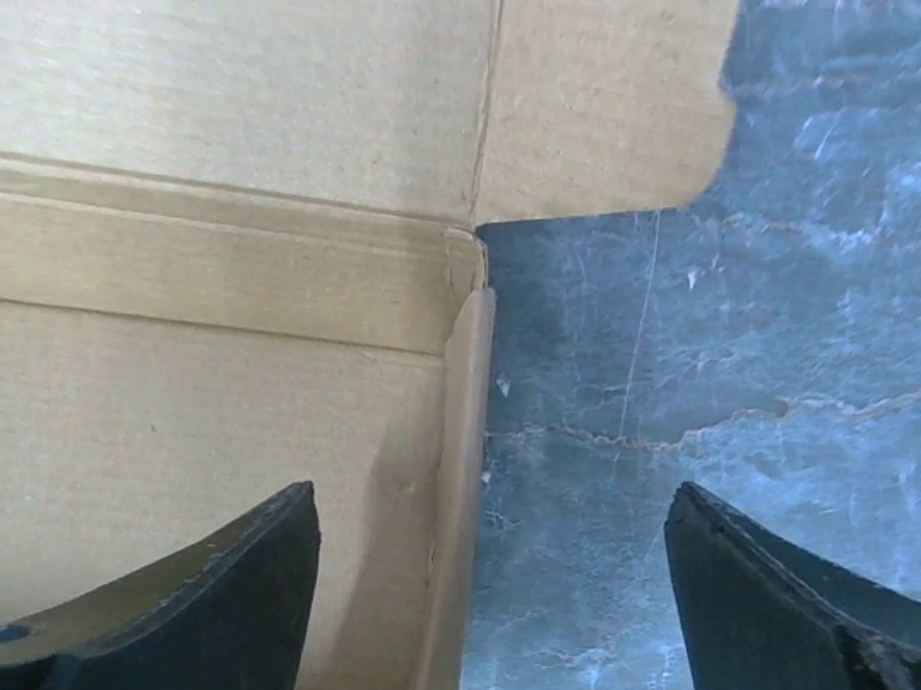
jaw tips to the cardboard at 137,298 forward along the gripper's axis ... 0.06 metres
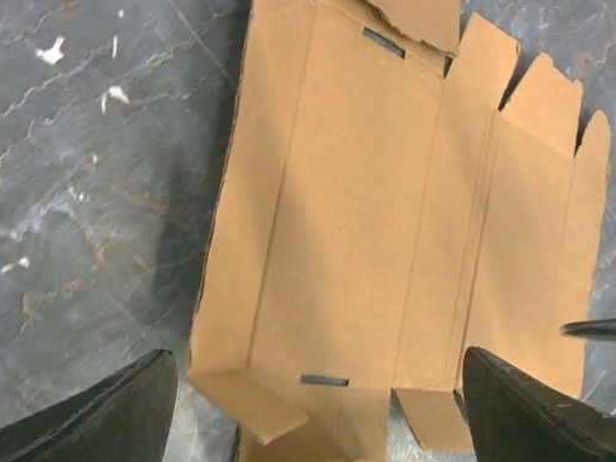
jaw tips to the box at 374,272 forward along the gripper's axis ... 0.10 metres
